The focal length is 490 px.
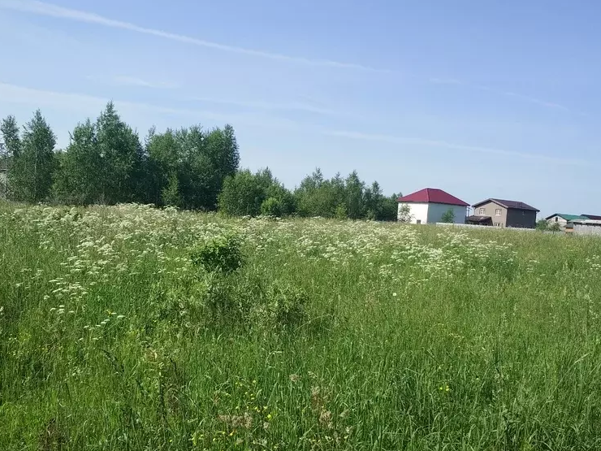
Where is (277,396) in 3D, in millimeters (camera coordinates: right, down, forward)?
(-165, 1206, 3377)

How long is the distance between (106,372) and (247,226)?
36.4 feet

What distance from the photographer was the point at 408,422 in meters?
3.17

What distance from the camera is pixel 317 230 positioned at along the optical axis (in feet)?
52.8

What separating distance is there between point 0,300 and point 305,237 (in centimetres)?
882

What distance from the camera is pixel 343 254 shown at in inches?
416

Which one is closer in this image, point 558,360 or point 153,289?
point 558,360

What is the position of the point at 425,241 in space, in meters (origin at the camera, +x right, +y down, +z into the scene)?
(4.07, 0.56, 16.42)

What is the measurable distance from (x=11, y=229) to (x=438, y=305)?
8.14 meters

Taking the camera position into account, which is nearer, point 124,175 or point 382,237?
point 382,237

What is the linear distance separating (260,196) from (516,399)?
48071 millimetres

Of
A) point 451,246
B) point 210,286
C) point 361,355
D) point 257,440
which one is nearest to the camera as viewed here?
point 257,440

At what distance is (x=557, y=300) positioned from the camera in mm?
7180

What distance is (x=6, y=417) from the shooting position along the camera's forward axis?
300 centimetres

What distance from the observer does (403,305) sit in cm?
622

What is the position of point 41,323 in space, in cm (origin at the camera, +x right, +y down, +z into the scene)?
(-267, 101, 477)

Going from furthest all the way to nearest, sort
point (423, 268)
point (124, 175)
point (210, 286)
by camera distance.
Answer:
point (124, 175) > point (423, 268) > point (210, 286)

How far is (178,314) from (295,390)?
214 centimetres

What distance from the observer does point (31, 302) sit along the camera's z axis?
5389 mm

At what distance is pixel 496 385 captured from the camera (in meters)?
3.71

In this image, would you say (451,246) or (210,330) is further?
(451,246)

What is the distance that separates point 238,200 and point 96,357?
42.7 m

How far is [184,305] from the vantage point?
17.0 feet
